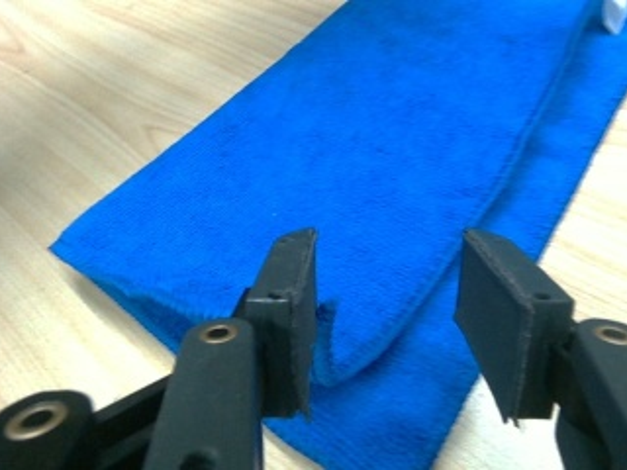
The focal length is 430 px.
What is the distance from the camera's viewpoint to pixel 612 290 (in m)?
0.139

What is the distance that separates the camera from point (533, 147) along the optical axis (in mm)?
174

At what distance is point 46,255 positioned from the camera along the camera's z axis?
0.198 m

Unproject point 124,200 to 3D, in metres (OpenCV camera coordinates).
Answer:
(-0.085, -0.015, 0.200)

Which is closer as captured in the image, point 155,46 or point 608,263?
point 608,263

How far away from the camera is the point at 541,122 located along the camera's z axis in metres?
0.181

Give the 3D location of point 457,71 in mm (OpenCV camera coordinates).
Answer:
(72, -82, 206)

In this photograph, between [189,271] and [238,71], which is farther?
[238,71]

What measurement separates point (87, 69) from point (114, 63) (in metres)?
0.017

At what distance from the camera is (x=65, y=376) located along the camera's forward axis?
0.164m

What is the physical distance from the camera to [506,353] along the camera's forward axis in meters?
0.073

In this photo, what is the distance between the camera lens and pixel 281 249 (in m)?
0.090

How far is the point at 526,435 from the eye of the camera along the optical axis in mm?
123

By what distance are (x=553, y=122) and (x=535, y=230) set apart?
58 mm

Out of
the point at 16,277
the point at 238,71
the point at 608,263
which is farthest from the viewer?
the point at 238,71

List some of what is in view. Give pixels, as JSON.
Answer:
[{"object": "small white tag", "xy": [616, 10]}]

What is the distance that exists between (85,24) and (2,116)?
0.091 m

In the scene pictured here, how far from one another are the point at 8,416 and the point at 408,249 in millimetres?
130
